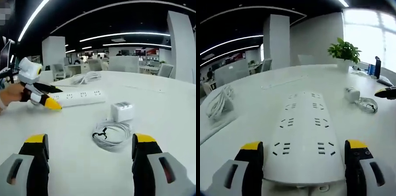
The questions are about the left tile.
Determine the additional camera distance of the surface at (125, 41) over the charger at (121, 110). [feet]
14 ft
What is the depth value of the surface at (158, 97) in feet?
1 ft
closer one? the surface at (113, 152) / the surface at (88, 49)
The surface at (113, 152)
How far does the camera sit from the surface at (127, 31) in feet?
12 ft
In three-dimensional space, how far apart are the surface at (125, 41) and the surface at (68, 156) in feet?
19 ft
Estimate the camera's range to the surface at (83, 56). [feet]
16 ft
